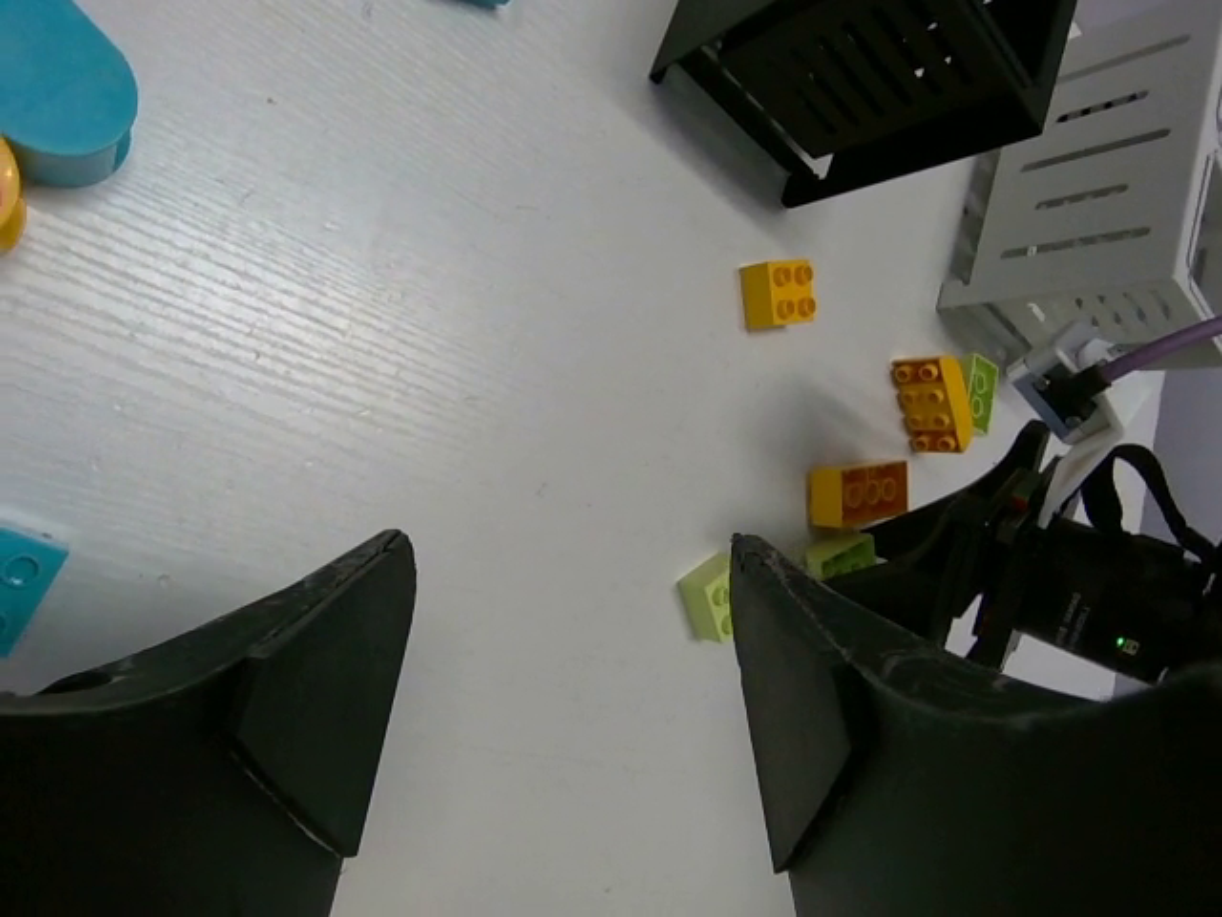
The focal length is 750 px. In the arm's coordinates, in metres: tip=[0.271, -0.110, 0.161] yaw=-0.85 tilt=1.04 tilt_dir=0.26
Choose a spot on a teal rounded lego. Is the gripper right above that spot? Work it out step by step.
Teal rounded lego: at (69, 94)
Where the gripper would land: (334, 510)
Offset right in the image ≈ -0.080 m
Offset up in the image ≈ 0.114 m
Image right, in the arm's axes = (cos(yaw), sin(yaw)) = (cos(-0.85), sin(-0.85)) = (0.660, -0.751)
Image up, in the arm's axes = (-sin(yaw), cos(yaw)) = (0.751, 0.660)
Move = offset right × image right + offset up × image up = -0.080 × (0.660, -0.751) + 0.114 × (0.751, 0.660) = (0.033, 0.135) m
Target = tip + move = (0.271, -0.110) + (0.033, 0.135) = (0.304, 0.025) m
Distance to move = √(0.033² + 0.135²) = 0.139 m
Lined up (within 0.02 m)? 0.139 ≥ 0.02, so no
